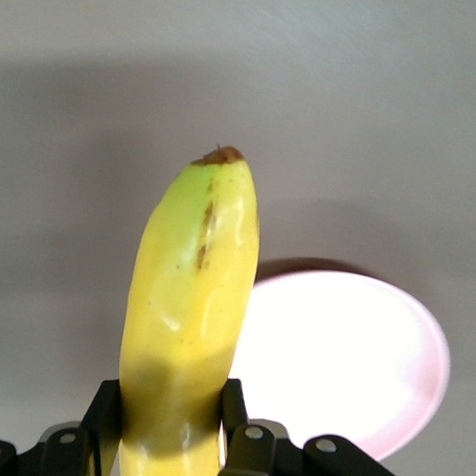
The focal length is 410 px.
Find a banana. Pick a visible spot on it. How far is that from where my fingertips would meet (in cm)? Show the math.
Where the fingertips would meet: pixel (170, 400), depth ≈ 16.4 cm
Banana: pixel (196, 266), depth ≈ 11.8 cm
Forward = object depth − fingertip depth = 11.8 − 16.4 = -4.6 cm
Right of the fingertips ≈ 1.0 cm
Down from the fingertips ≈ -5.6 cm
Distance = √(forward² + right² + down²) = √((-4.6)² + 1.0² + (-5.6)²) = 7.3 cm
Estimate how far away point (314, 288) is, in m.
0.278
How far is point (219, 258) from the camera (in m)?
0.118
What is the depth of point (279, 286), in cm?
27.5
